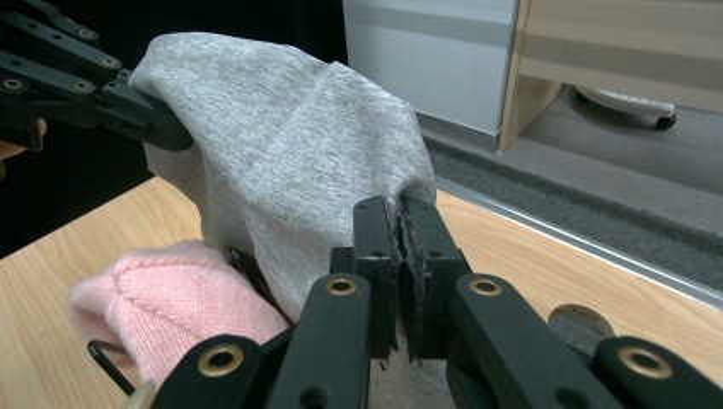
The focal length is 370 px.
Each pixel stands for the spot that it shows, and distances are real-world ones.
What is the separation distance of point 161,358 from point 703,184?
160.1 centimetres

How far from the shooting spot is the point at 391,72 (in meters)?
1.591

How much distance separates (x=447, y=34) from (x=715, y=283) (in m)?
1.077

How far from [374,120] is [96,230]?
497mm

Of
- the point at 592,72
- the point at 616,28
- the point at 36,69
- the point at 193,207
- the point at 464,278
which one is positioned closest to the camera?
the point at 464,278

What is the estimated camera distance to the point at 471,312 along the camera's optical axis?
63 mm

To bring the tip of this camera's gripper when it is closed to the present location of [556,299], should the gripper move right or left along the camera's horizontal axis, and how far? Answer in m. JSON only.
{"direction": "right", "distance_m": 0.165}

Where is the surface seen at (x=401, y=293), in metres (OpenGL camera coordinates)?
(0.010, -0.021, -0.088)

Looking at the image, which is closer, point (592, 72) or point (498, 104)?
point (592, 72)

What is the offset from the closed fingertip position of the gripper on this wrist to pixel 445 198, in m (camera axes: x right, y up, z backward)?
(0.093, 0.013, -0.330)

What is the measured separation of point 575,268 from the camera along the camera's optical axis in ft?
1.148

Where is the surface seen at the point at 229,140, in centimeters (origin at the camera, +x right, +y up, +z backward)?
(-5.0, 2.4, -14.2)

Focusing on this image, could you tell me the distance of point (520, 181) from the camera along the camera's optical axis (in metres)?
1.323

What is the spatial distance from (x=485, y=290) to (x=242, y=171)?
97 millimetres

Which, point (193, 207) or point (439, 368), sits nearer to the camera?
point (439, 368)

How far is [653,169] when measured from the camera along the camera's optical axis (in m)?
1.280

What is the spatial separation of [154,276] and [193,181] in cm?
7.4

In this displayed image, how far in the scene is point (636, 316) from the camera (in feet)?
1.010

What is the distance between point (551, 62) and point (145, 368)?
4.412 feet

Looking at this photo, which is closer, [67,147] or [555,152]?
[67,147]

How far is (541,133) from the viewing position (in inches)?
59.92

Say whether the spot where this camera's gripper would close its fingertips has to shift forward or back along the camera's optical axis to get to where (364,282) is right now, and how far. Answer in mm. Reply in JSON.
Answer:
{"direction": "back", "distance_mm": 42}

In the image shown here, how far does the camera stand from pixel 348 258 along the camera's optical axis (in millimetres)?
89

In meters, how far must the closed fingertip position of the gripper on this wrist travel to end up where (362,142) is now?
0.028

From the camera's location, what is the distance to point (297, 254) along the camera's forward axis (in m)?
0.124

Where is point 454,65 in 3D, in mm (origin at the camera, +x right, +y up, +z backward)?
(348, 515, -1374)

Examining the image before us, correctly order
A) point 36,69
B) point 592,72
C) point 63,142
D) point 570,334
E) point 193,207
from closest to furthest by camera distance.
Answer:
point 36,69
point 570,334
point 193,207
point 592,72
point 63,142
